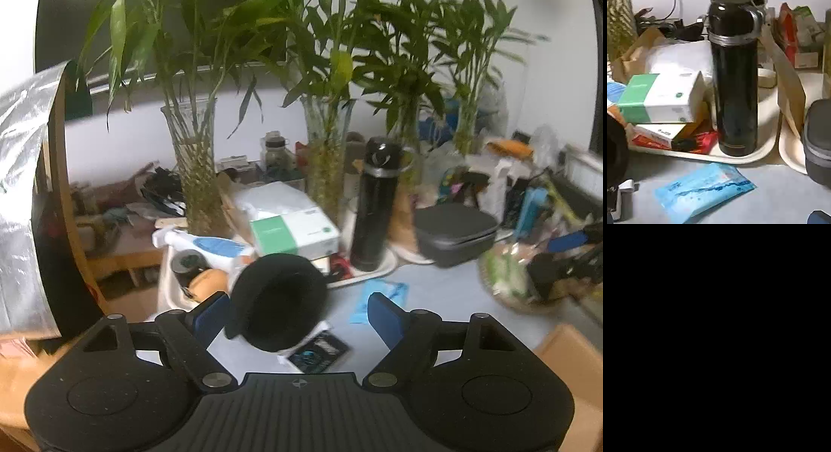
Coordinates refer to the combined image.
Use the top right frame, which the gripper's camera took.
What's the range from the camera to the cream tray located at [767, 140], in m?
0.480 metres
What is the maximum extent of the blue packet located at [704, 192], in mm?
122 millimetres
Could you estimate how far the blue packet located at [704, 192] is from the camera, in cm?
40.3 centimetres
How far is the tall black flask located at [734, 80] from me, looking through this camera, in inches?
15.4 inches
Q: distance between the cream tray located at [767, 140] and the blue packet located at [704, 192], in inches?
5.7 inches
